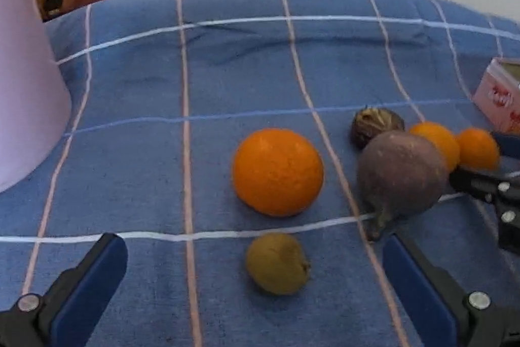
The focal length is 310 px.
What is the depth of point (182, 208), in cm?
15.9
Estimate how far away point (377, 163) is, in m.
0.142
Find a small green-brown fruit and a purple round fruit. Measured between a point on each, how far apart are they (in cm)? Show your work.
Small green-brown fruit: at (277, 262), depth ≈ 12.2 cm
Purple round fruit: at (402, 178), depth ≈ 13.4 cm
Gap across the image ≈ 6.8 cm
Depth gap = 13.4 - 12.2 = 1.2 cm
Total distance = √(gap across the image² + depth gap²) = √(6.8² + 1.2²) = 6.9 cm
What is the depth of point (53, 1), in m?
2.203
